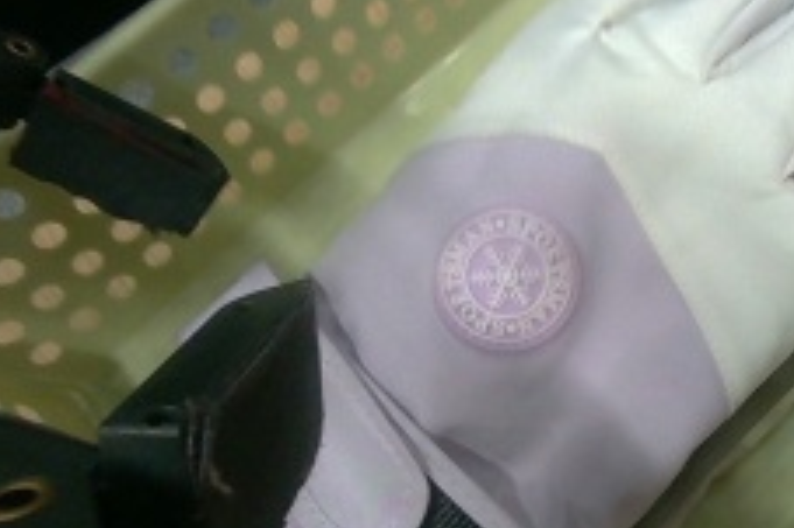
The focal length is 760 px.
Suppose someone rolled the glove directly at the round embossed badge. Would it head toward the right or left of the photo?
left
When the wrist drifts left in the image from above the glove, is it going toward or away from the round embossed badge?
toward
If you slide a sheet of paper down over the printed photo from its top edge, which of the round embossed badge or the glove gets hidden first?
the glove
